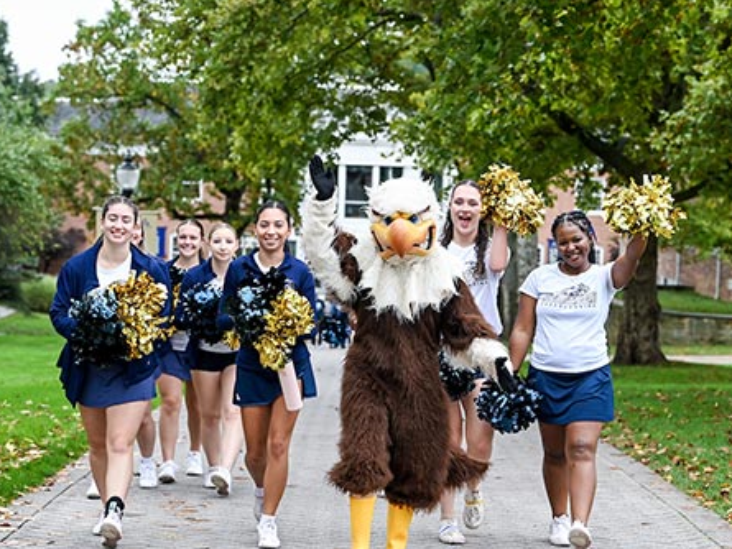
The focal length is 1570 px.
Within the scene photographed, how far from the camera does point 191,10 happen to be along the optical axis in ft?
96.2

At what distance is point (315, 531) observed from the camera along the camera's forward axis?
9.61m

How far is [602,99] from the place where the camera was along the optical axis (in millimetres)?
23787

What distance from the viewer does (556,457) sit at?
903cm

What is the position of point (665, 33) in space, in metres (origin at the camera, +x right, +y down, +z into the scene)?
(4.40, -3.55, 22.97)

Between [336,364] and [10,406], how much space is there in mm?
15317

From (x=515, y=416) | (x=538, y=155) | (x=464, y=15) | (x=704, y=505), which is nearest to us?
(x=515, y=416)

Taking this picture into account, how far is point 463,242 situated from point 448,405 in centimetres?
142

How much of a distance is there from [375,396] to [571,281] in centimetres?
148

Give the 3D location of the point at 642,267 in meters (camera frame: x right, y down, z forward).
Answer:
(5.43, -0.15, 30.68)

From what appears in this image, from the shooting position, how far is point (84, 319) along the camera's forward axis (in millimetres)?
8472

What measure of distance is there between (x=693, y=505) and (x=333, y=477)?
12.5 feet

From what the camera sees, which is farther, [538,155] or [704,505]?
[538,155]

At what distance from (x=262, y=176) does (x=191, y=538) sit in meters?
20.5

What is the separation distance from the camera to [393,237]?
8.19 meters

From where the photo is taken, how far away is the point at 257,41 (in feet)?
83.1

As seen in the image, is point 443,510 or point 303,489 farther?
point 303,489

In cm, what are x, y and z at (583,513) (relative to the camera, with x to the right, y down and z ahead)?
(119, 131, 858)

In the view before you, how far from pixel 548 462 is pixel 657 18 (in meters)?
11.2

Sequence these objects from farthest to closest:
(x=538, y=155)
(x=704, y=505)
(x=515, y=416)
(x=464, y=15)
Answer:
1. (x=538, y=155)
2. (x=464, y=15)
3. (x=704, y=505)
4. (x=515, y=416)

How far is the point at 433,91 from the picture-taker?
2223 centimetres

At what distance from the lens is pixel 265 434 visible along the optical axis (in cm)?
926

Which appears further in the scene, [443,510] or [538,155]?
[538,155]
